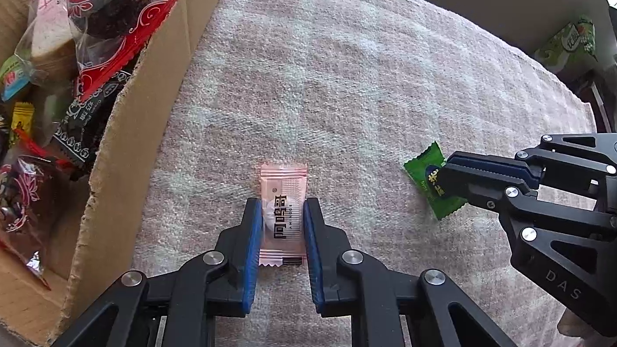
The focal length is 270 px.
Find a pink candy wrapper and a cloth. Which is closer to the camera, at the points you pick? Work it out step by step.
Pink candy wrapper: at (283, 191), depth ≈ 11.9 cm
Cloth: at (354, 73), depth ≈ 16.5 cm
Depths: 11.9 < 16.5
Closer: pink candy wrapper
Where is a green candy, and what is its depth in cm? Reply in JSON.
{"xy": [424, 169], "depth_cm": 14.2}
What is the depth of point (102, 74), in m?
0.08
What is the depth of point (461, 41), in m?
0.20
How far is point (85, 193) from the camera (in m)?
0.11
